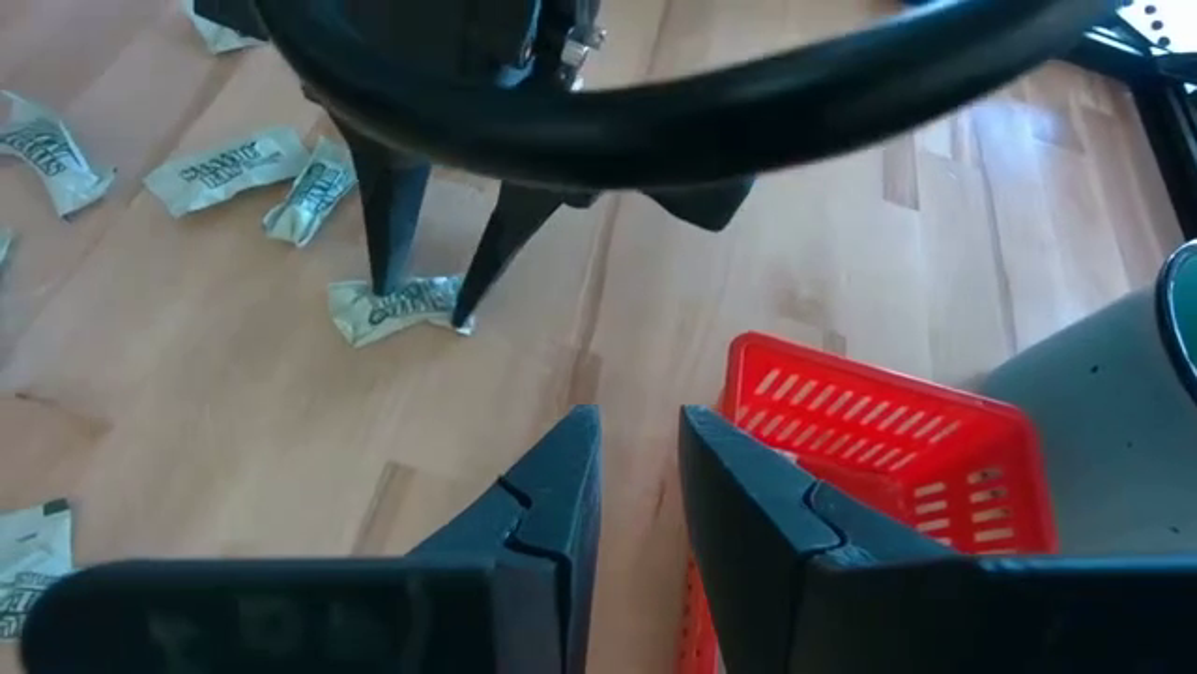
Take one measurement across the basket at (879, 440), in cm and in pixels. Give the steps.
Actual size ≈ 11.4 cm
Edge pixels: (720, 402), (1048, 496)
Size in the image = √((1048 - 720)² + (496 - 402)²) = 341 px
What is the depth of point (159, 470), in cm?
19.7
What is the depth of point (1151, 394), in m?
0.194
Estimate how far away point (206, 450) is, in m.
0.203
